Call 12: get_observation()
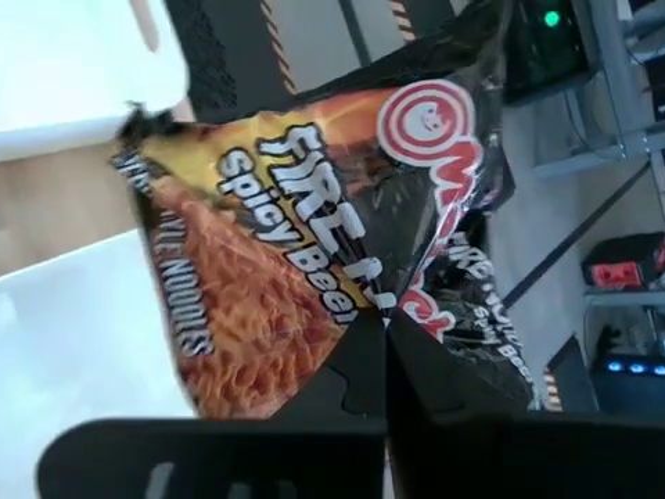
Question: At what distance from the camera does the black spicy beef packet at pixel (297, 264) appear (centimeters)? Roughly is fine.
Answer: 11

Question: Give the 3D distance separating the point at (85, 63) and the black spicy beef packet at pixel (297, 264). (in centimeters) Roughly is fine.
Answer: 26

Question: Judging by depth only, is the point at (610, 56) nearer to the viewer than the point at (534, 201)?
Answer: yep

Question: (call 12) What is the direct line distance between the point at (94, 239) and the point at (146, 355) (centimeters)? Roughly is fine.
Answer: 8

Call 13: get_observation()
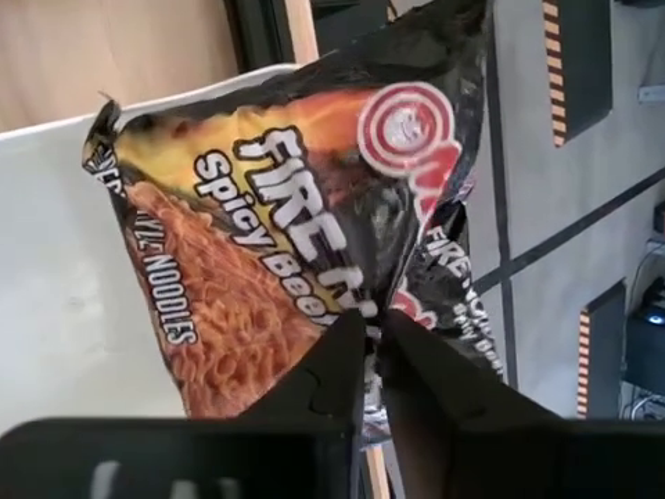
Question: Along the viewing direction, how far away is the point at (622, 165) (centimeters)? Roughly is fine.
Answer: 224

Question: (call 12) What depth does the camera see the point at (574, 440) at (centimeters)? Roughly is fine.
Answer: 3

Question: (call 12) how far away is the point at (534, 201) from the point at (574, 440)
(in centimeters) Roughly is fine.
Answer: 275

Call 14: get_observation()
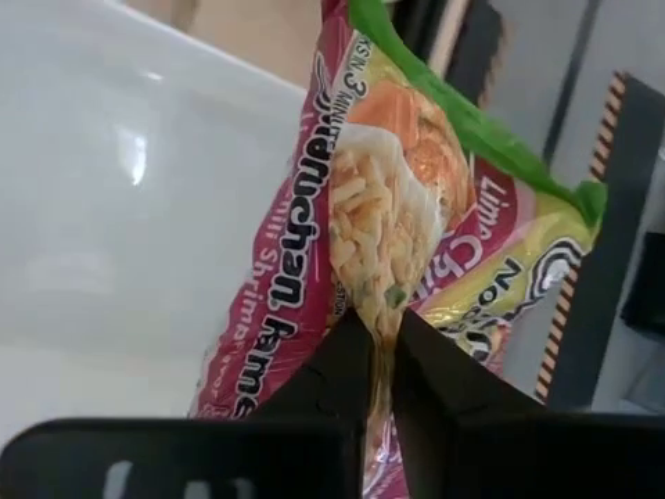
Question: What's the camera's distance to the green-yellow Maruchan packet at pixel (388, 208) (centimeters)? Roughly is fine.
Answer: 9

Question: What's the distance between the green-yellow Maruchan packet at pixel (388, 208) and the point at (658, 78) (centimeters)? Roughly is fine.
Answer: 243

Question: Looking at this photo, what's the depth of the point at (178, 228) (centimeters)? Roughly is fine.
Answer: 20

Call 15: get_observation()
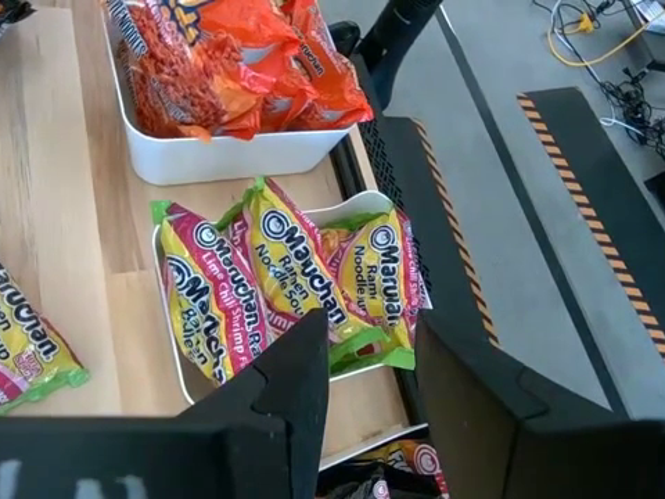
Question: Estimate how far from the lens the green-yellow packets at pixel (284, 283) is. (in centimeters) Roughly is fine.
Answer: 32

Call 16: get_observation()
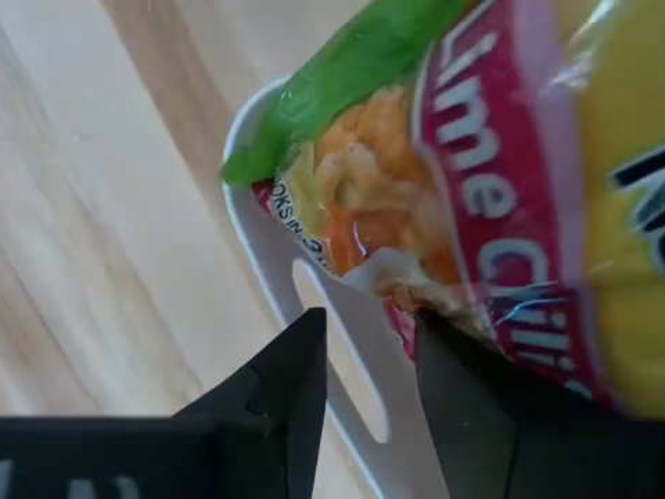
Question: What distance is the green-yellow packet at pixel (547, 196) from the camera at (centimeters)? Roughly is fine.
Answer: 6

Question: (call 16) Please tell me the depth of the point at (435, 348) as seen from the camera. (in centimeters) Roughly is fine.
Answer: 9

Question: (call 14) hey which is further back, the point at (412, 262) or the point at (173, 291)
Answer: point at (173, 291)

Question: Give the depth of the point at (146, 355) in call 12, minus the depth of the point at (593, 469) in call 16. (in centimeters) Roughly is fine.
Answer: 26

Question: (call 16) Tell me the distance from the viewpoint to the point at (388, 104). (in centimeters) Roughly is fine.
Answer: 7

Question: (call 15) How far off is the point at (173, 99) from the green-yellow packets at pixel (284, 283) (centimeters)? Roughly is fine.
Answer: 16

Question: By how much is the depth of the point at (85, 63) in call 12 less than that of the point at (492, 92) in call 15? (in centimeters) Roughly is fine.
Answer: 181

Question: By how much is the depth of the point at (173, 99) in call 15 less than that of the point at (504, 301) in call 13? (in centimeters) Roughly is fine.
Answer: 148

